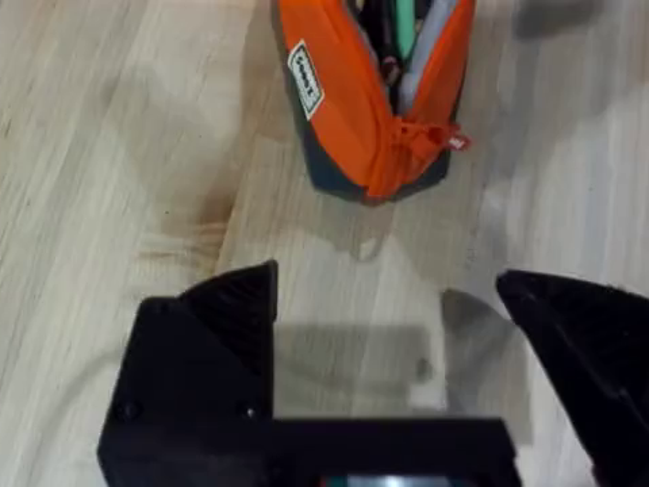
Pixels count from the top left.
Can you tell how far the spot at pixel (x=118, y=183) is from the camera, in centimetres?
28.3 cm
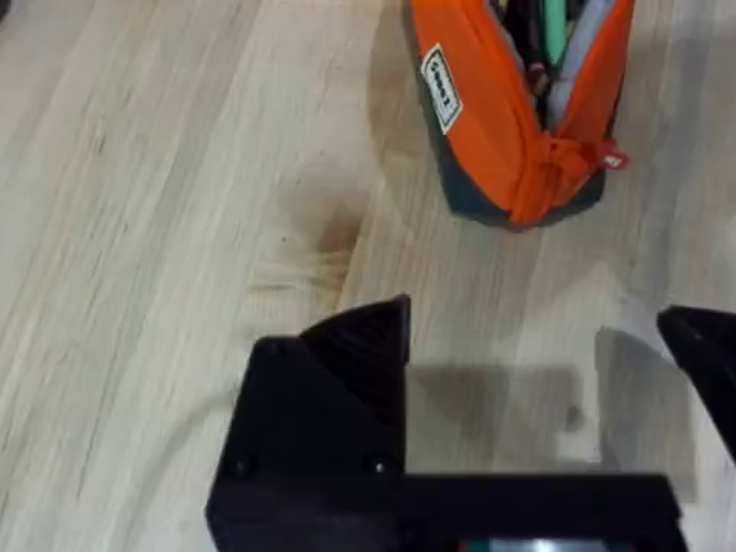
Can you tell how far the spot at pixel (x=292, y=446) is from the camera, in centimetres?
13.1 cm
